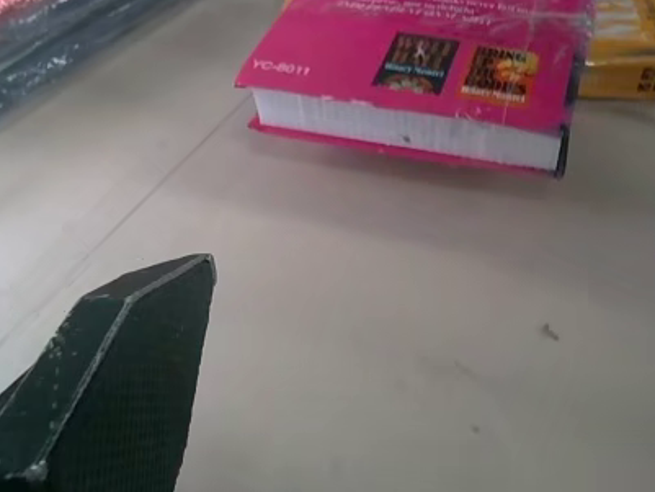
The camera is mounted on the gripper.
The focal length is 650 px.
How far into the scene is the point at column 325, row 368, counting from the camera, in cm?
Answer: 24 centimetres
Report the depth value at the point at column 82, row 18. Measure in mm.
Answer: 387 millimetres
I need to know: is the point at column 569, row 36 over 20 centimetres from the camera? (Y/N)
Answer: Y
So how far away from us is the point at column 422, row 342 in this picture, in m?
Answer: 0.24 metres
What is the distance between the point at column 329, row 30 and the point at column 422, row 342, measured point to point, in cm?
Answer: 15 centimetres
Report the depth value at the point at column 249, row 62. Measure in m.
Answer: 0.29 metres
